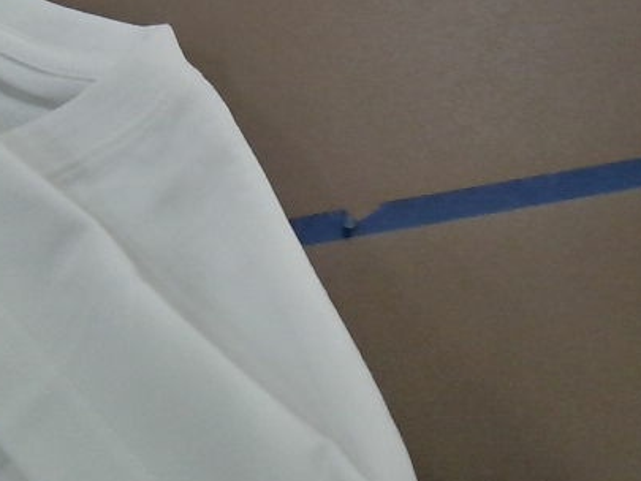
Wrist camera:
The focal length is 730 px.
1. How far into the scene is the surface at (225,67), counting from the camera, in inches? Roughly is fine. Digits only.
10
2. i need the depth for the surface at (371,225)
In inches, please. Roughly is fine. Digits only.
9
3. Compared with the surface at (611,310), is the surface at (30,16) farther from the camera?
Yep
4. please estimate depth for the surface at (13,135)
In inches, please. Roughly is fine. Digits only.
10
